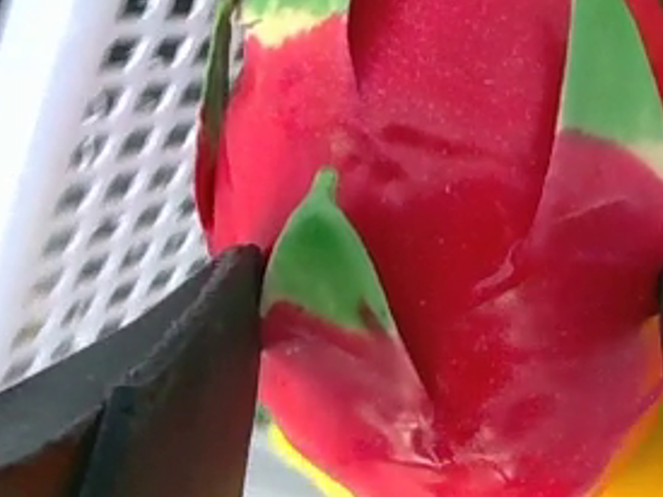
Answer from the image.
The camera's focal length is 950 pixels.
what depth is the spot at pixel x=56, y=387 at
0.097 meters
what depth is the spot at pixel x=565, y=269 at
0.131 meters
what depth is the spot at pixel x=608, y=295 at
0.134 meters
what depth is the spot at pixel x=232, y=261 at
0.137 meters
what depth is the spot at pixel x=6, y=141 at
0.177 meters
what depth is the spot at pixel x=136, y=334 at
0.111 meters
